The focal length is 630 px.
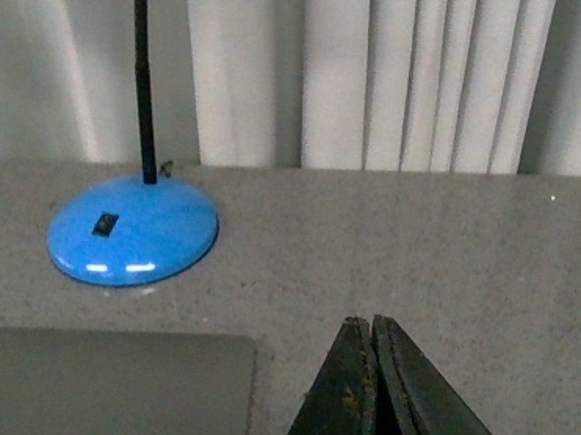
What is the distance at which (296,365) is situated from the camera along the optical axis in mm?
409

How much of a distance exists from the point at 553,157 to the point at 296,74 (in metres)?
0.270

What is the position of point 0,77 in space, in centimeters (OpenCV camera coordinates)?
(-28.4, -13.8, 60.9)

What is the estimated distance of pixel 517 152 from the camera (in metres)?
0.598

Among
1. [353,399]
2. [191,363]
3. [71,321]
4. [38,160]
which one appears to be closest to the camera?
[353,399]

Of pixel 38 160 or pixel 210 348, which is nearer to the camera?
pixel 210 348

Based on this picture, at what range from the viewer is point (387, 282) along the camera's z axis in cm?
47.6

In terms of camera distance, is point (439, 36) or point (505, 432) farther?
point (439, 36)

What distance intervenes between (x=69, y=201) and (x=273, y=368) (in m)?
0.254

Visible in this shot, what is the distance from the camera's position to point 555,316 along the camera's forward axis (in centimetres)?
44.6

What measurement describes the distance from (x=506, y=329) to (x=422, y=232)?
0.397 feet

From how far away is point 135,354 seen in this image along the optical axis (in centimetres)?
40.8

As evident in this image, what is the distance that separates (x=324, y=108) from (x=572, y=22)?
234 mm

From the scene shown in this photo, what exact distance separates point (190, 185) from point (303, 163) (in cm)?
12.8

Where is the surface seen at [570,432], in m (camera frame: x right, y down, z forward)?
(0.165, 0.127, 0.366)

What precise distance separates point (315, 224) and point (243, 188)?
88mm

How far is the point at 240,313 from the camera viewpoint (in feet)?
1.476

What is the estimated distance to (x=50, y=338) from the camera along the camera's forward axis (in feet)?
1.375

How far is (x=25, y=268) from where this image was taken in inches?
19.36

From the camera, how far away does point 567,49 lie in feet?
1.832

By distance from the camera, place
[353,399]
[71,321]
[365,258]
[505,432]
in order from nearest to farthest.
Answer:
[353,399], [505,432], [71,321], [365,258]

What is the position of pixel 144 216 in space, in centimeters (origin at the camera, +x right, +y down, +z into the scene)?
(-11.6, -0.1, 50.3)

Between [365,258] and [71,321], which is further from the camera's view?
[365,258]
